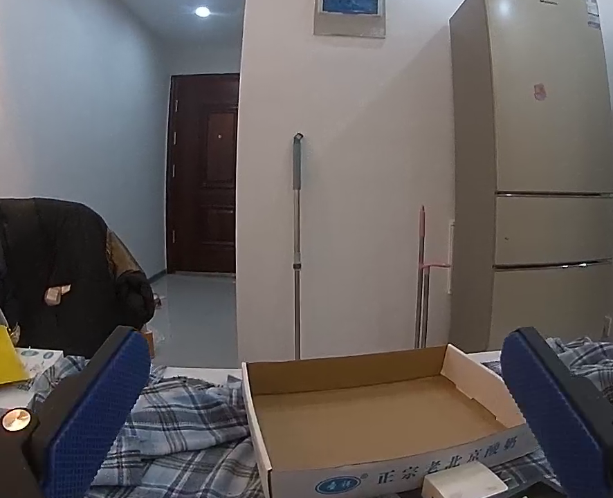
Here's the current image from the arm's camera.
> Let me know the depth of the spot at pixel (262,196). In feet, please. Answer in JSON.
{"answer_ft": 5.8}
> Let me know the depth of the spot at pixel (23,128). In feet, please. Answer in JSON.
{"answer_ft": 6.1}
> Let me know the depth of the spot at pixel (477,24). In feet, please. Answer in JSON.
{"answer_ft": 4.3}
